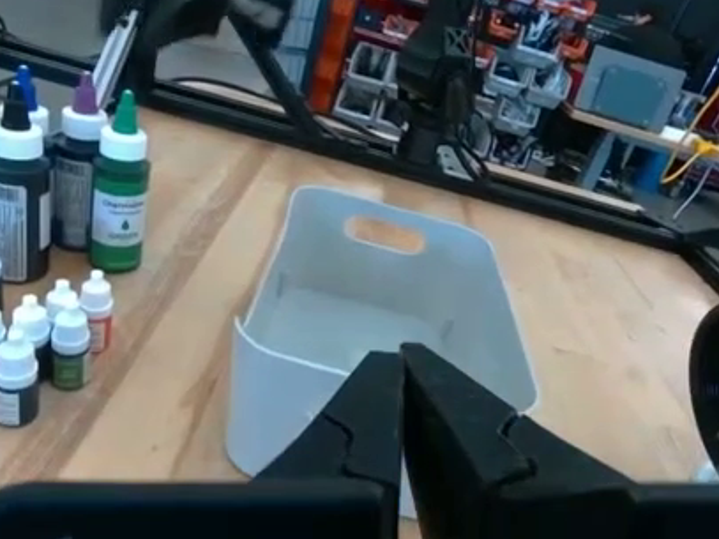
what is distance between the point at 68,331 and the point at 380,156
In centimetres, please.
50.1 centimeters
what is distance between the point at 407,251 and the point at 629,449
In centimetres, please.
19.4 centimeters
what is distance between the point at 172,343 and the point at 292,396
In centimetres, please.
13.6 centimeters
